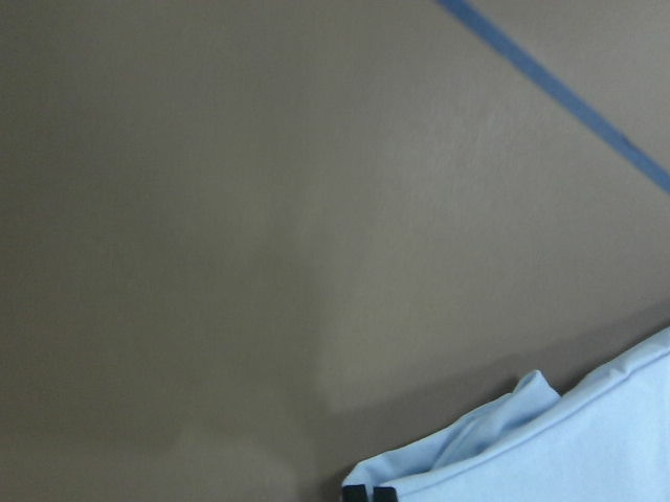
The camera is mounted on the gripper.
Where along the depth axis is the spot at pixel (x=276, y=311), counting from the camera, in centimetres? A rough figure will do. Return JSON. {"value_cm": 18}
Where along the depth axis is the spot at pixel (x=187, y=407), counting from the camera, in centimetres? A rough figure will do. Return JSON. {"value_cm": 17}
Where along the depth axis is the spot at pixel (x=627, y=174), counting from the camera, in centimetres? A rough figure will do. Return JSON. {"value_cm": 24}
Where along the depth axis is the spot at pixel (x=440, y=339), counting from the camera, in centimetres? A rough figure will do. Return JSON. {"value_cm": 20}
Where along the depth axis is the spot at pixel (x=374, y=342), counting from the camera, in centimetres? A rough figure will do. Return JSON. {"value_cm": 19}
